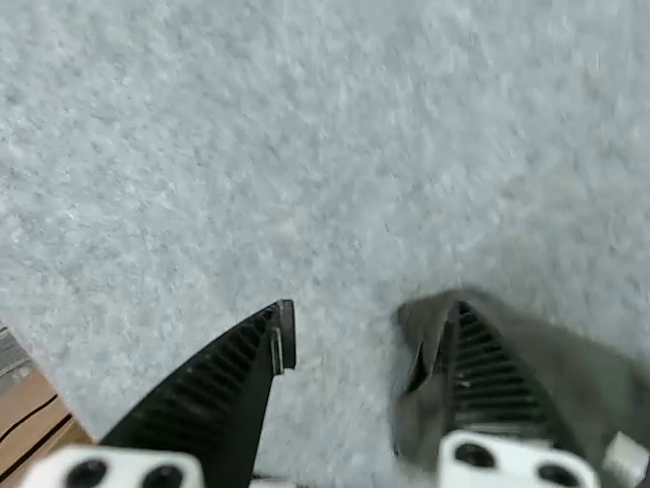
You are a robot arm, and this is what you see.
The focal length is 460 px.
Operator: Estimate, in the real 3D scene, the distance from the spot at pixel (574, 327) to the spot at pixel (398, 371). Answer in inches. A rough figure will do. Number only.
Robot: 4
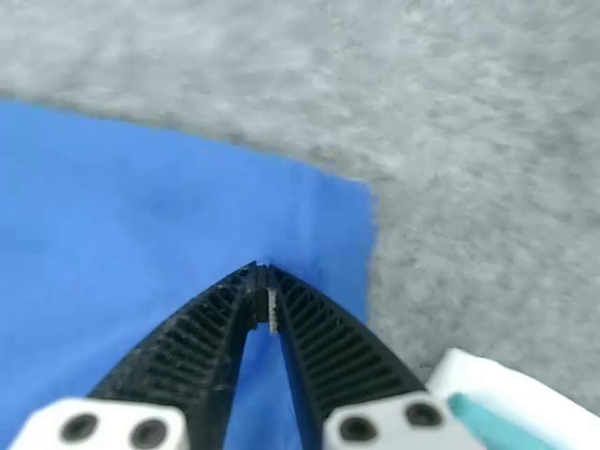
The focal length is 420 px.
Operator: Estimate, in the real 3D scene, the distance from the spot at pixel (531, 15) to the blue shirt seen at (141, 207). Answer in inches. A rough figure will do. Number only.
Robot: 5
